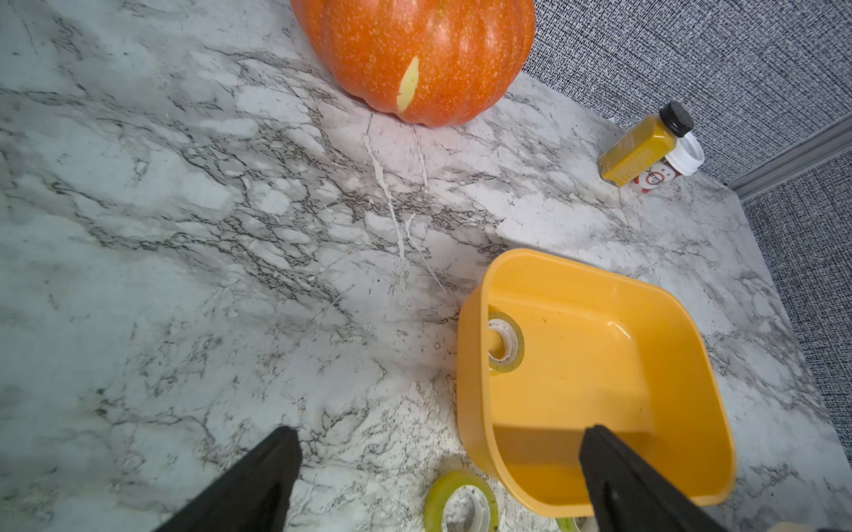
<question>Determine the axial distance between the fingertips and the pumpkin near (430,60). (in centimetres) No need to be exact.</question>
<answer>Roughly 21 cm.</answer>
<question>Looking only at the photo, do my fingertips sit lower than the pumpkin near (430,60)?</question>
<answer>Yep.</answer>
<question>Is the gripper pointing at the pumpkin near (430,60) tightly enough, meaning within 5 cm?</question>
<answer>nope</answer>
